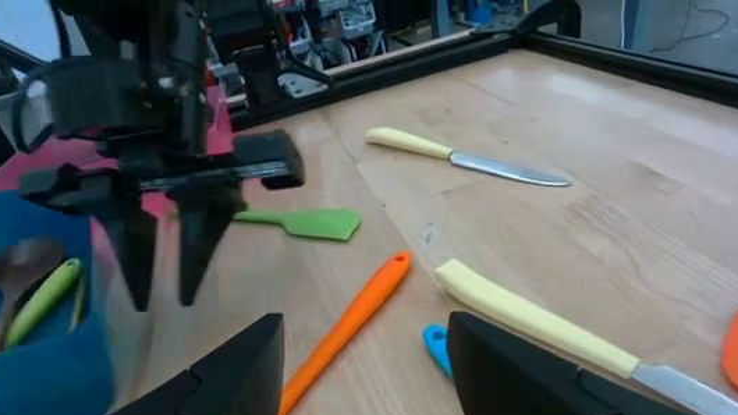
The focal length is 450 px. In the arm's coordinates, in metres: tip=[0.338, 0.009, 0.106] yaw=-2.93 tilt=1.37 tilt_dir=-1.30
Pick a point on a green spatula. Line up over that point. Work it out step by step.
Green spatula: pixel (307, 220)
Spot straight below the gripper: below the picture
Gap right in the picture ≈ -0.049 m
Gap up in the picture ≈ 0.248 m
Picture right, in the arm's axes = (cos(yaw), sin(yaw)) = (cos(-2.93), sin(-2.93)) = (-0.978, -0.210)
Picture up, in the arm's axes = (-sin(yaw), cos(yaw)) = (0.210, -0.978)
Move = gap right × picture right + gap up × picture up = -0.049 × (-0.978, -0.210) + 0.248 × (0.210, -0.978) = (0.100, -0.232) m
Goal = tip + move = (0.338, 0.009) + (0.100, -0.232) = (0.438, -0.223) m
Length of the move = √(0.100² + (-0.232)²) = 0.253 m
Lined up before moving (within 0.02 m)? 0.253 ≥ 0.02, so no
